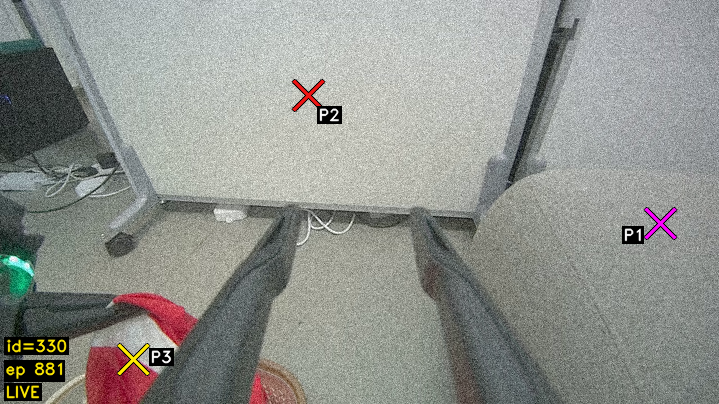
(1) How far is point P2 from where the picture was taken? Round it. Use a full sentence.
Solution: Along the camera's viewing axis, point P2 is 23 inches out.
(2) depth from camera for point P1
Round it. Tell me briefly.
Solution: The depth of point P1 is 9 inches.
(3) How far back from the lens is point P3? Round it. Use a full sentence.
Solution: From the look of it, point P3 is 9 inches from the camera.
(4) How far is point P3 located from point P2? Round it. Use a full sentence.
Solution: The vector from point P3 to point P2 has a length of 20 inches.
